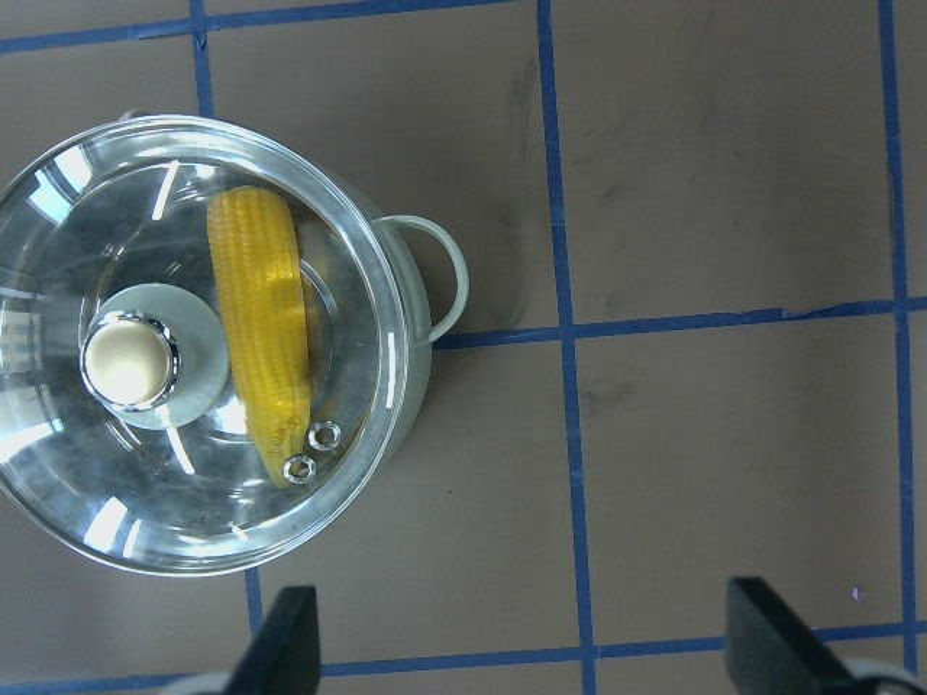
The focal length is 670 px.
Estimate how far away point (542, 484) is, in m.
0.49
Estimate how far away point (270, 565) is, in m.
0.50
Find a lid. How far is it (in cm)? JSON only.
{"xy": [102, 494], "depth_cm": 37.6}
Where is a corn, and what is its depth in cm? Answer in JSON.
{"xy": [262, 326], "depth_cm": 38.9}
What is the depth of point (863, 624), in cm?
49.0
